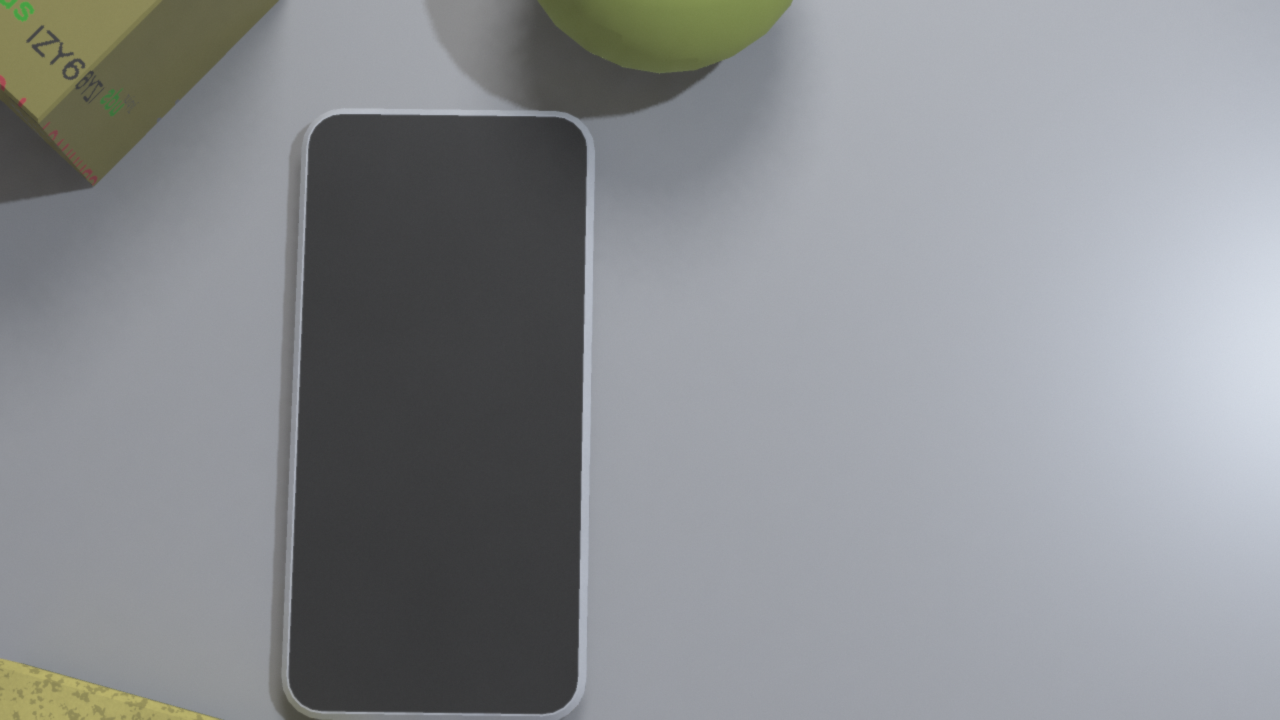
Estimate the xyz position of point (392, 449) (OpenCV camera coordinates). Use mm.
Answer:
(-64, 23, 633)

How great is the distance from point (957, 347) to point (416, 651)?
0.531 ft

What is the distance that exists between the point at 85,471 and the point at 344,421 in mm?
70

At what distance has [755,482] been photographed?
64.0 cm

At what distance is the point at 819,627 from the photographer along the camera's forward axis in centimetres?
63.4

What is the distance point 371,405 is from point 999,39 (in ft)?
0.640

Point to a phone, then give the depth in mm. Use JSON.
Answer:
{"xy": [441, 417], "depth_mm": 635}

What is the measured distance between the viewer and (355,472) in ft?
2.074

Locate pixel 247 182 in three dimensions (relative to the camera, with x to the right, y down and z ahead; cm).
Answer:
(-10.5, -4.7, 65.4)

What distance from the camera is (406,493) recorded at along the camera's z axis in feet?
2.071

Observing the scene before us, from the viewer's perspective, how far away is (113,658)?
0.632m

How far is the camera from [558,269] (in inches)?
25.27

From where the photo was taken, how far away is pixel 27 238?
0.651 m

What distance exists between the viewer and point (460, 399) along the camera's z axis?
0.636 m

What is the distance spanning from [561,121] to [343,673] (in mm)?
155
